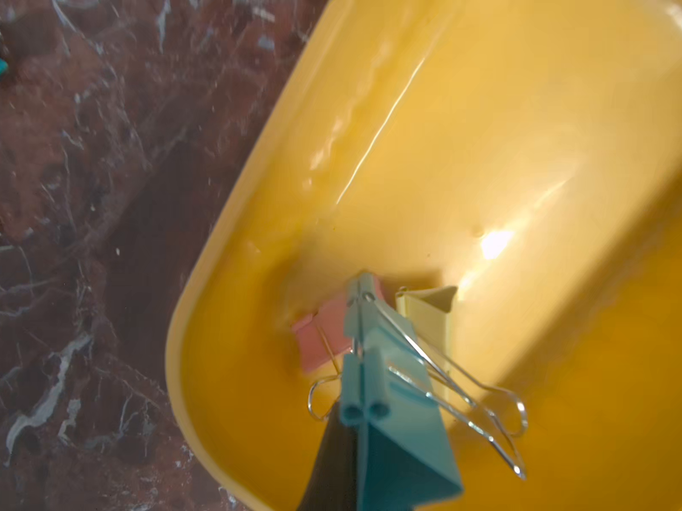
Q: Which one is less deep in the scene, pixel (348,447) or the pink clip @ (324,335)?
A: pixel (348,447)
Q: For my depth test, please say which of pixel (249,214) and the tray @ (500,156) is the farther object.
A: tray @ (500,156)
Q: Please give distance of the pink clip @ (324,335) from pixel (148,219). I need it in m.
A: 0.116
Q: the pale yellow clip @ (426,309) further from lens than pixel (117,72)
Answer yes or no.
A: No.
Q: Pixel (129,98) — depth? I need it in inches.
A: 6.1
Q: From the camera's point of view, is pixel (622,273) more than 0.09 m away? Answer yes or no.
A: Yes.
